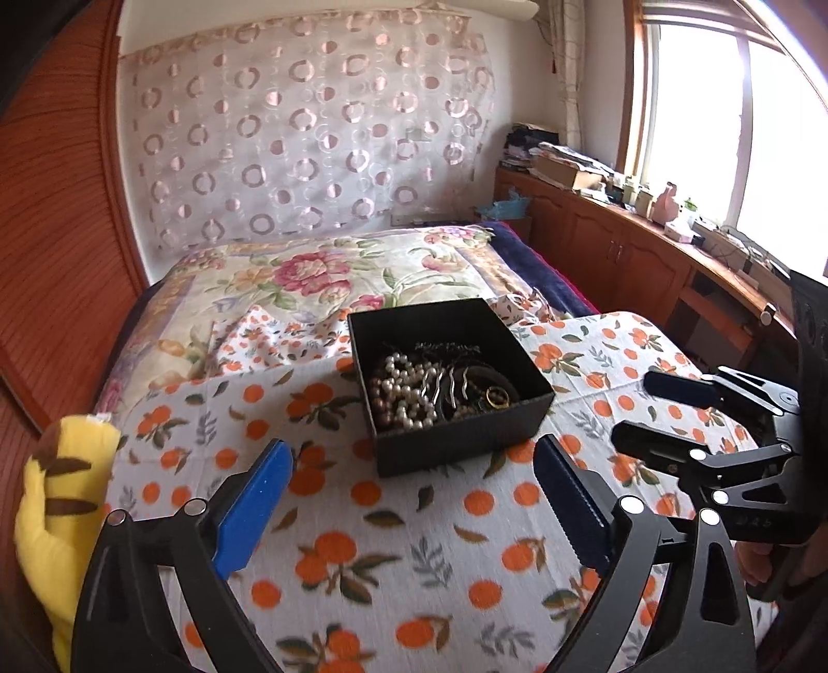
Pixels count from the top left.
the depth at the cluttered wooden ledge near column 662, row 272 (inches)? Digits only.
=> 39.5
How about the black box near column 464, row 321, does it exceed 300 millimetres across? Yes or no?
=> No.
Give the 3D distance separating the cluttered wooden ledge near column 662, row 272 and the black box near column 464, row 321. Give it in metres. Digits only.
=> 1.262
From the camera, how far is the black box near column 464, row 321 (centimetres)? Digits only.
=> 29.5
